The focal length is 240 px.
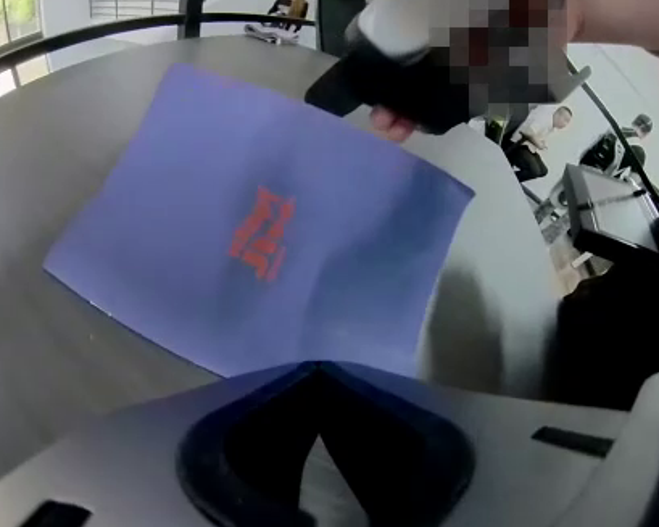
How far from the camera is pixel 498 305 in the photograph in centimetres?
19.1

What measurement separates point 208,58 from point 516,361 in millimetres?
584

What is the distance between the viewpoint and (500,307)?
0.191 meters

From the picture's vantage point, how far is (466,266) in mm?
203

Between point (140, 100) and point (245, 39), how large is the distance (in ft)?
1.426

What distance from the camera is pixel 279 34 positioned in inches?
18.67

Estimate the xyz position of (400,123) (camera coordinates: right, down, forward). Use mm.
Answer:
(46, -89, 139)

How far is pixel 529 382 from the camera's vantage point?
0.538ft

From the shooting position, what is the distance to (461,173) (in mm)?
322

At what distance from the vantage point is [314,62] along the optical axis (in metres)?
0.440

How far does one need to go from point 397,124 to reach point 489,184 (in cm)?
29.2

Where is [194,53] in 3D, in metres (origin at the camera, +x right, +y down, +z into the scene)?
(-0.244, -0.379, 0.314)

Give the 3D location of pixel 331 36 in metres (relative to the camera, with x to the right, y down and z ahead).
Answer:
(0.012, -0.685, 0.562)

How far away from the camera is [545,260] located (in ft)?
0.899

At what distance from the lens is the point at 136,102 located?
19.6 centimetres
